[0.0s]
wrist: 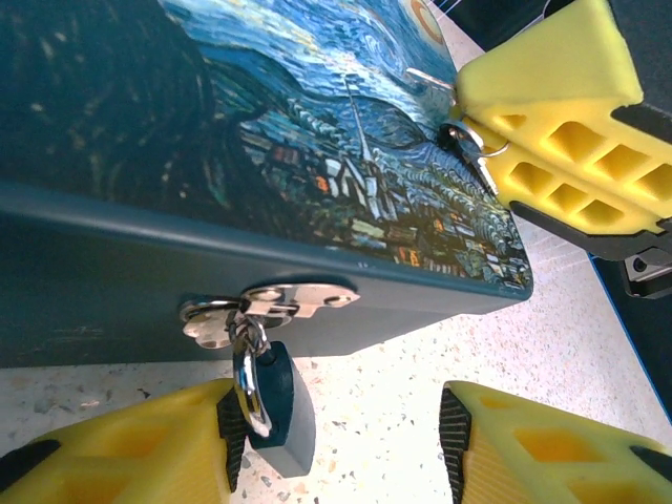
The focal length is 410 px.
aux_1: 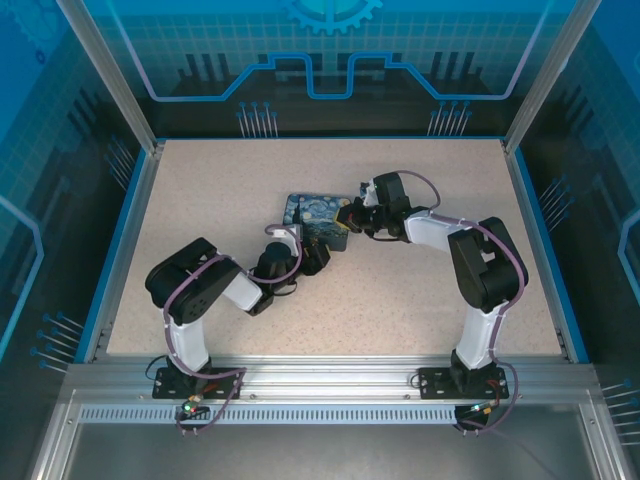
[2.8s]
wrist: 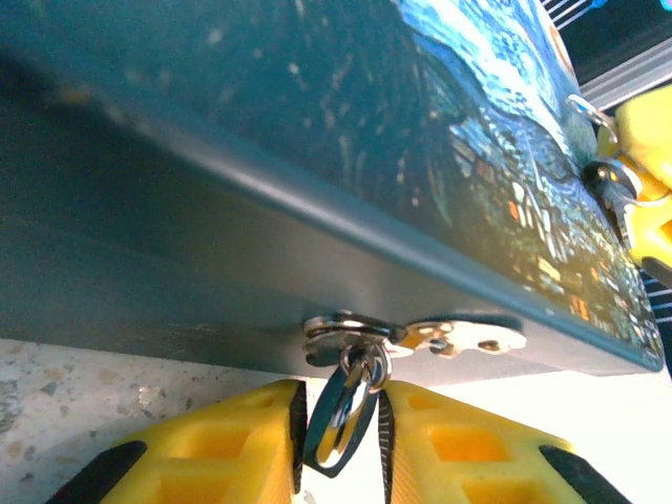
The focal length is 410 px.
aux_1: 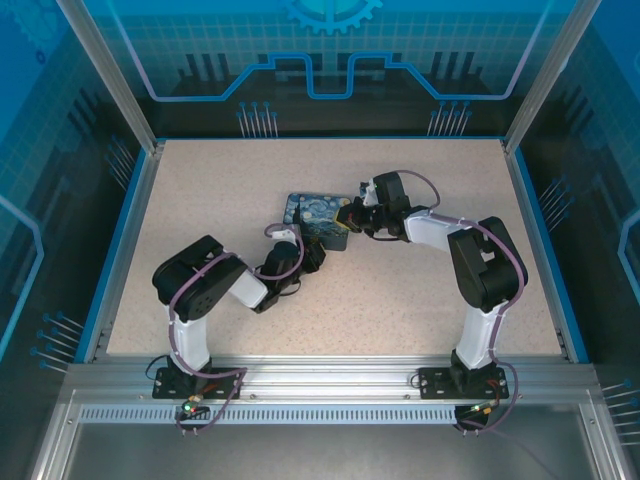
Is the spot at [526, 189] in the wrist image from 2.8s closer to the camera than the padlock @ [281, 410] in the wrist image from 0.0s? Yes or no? yes
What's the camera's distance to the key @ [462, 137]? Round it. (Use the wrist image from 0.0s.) around 4 inches
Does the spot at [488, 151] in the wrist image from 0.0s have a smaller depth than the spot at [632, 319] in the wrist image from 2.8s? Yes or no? no
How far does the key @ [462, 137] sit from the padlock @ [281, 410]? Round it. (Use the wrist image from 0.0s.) around 3 inches
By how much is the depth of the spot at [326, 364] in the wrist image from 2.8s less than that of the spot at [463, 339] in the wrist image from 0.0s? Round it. 6 inches
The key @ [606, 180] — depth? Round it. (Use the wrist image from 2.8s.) around 4 inches
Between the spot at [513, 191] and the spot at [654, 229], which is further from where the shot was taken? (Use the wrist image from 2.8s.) the spot at [654, 229]
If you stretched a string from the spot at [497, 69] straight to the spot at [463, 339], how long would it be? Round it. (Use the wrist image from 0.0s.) around 6 inches
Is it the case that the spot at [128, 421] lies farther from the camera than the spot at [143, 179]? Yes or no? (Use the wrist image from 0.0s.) yes
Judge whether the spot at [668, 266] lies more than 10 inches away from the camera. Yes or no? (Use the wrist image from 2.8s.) no
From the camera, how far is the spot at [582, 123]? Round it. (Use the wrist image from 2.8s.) around 5 inches
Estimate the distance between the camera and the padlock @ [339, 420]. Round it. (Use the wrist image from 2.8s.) around 3 inches
